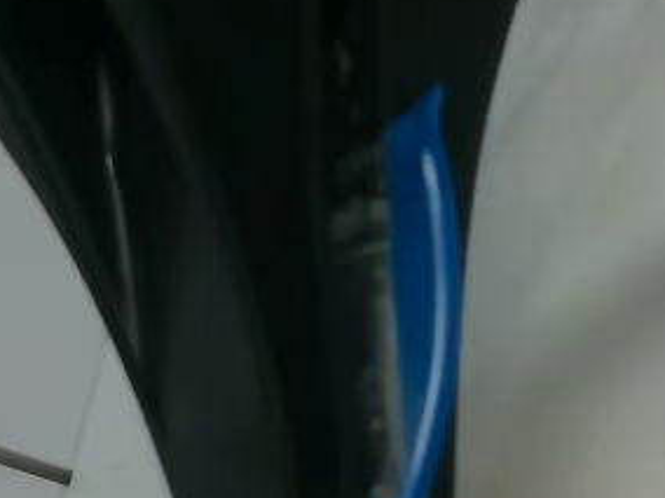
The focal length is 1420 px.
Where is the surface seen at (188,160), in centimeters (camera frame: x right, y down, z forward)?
(-1.1, -0.7, 10.6)

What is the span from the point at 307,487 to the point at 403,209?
0.023 meters

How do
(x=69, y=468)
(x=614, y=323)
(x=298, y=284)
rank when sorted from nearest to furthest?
(x=298, y=284) → (x=614, y=323) → (x=69, y=468)

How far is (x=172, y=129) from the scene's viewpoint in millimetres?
106

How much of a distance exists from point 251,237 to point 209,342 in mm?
11

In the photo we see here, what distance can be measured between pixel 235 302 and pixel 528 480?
17.5cm

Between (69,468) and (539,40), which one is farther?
(69,468)

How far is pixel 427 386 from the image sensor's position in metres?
0.107

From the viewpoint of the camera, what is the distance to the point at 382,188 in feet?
0.361

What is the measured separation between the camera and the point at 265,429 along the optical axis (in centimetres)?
10.9

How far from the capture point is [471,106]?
116mm

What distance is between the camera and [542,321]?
0.289 meters

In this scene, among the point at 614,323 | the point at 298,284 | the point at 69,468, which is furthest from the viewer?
the point at 69,468

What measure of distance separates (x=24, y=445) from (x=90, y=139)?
50.0 cm

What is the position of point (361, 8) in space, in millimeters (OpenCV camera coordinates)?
(2, -19, 111)

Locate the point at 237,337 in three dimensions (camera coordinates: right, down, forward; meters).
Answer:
(-0.007, 0.007, 0.109)

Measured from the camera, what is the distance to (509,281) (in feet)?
1.009

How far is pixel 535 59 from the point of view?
0.336 meters

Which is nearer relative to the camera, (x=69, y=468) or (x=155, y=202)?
(x=155, y=202)

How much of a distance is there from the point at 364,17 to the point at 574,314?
0.583 feet

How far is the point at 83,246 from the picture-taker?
124 millimetres

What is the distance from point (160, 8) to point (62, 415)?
0.530 meters

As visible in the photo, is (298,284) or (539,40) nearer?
(298,284)
